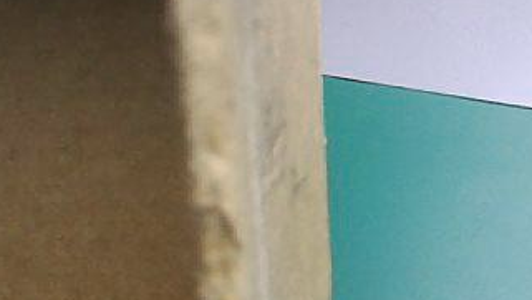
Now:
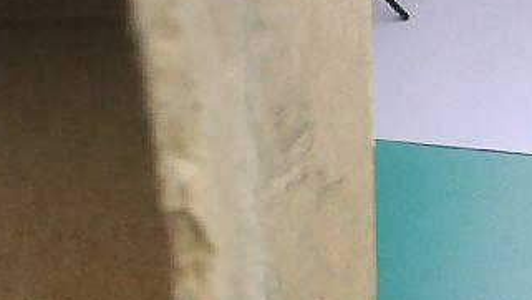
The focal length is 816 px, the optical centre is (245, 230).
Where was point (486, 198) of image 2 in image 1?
out of view
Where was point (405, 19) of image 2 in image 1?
out of view
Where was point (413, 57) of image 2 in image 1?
out of view
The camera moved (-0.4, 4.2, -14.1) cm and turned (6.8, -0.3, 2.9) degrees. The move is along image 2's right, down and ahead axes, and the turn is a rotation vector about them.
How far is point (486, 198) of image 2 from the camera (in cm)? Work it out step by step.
In image 1: out of view, so can't triangulate
Depth by eye ≈ 68.6 cm
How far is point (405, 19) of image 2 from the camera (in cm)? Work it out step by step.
In image 1: out of view, so can't triangulate
Depth by eye ≈ 227.9 cm
